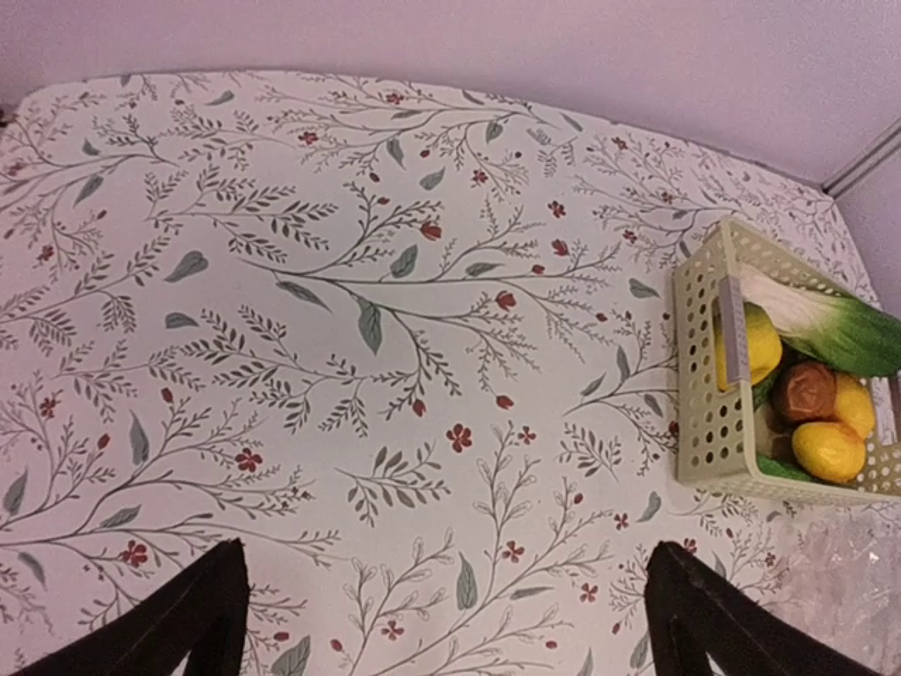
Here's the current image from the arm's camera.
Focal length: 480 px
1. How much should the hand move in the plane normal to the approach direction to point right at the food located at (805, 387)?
In gripper coordinates, pointing the fingers straight at the food located at (805, 387) calls for a shift of 0.307 m to the right and 0.098 m down.
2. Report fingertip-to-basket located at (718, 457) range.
About 0.261 m straight-line.
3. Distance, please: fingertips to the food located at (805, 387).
0.388 m in a straight line.
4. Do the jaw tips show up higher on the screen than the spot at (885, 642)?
Yes.
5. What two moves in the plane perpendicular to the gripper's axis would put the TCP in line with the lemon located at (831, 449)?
Shift 0.322 m to the right and 0.133 m down.
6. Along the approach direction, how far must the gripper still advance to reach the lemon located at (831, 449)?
Something like 0.171 m.
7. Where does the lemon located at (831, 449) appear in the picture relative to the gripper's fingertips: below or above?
The lemon located at (831, 449) appears above the gripper's fingertips in the picture.
